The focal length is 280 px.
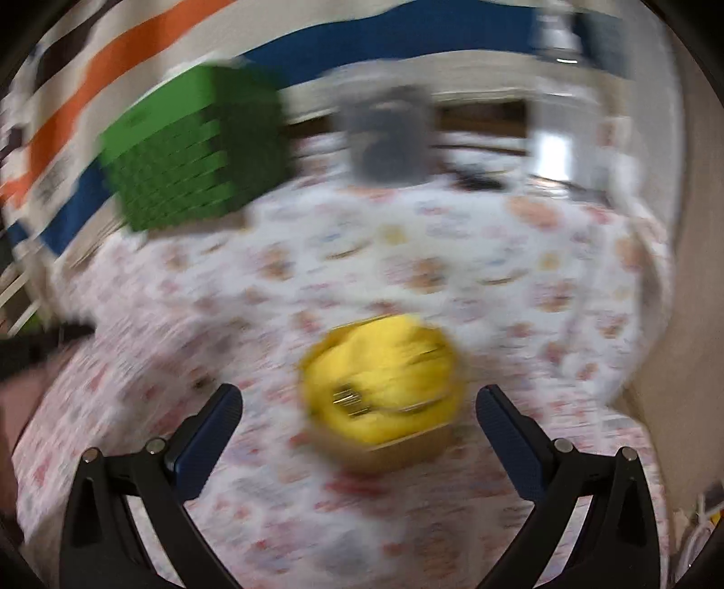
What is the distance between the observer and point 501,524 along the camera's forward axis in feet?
0.38

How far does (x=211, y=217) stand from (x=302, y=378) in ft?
0.50

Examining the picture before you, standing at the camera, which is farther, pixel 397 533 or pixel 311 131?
pixel 311 131

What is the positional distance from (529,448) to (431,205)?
0.555 ft

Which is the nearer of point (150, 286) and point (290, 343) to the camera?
point (290, 343)

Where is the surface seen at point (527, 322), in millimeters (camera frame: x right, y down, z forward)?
(155, 16, 224)

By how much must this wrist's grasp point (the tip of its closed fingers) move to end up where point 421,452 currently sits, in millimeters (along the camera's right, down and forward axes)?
(38, 55, 25)

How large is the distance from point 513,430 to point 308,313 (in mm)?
225

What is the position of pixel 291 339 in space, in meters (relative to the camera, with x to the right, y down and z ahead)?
(-0.071, 0.035, 0.278)

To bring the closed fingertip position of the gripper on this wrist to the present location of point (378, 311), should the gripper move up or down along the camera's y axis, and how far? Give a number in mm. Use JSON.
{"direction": "up", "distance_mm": 31}

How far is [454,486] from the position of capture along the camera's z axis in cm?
14.3

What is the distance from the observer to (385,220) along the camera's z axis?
0.20 metres

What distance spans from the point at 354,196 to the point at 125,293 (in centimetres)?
39.2

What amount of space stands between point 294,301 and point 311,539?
0.677 ft

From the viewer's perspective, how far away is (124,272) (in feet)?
0.96

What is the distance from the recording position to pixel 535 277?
0.20 meters

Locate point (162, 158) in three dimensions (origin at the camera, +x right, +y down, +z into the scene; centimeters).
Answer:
(-17.0, -12.7, 16.7)

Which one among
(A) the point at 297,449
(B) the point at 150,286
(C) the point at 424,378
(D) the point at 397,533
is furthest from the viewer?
(B) the point at 150,286

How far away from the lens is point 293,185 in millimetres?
243

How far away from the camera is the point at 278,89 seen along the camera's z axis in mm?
222

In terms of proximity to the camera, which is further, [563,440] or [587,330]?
[587,330]

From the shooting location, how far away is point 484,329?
0.24 meters

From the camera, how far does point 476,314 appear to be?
0.23 metres

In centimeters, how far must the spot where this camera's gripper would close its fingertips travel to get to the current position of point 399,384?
8.9

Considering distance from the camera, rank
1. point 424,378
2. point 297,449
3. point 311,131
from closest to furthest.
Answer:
point 297,449
point 424,378
point 311,131

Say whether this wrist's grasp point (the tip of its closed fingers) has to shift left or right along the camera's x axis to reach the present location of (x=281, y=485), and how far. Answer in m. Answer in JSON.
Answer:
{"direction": "left", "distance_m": 0.054}

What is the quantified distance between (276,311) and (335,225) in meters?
0.12
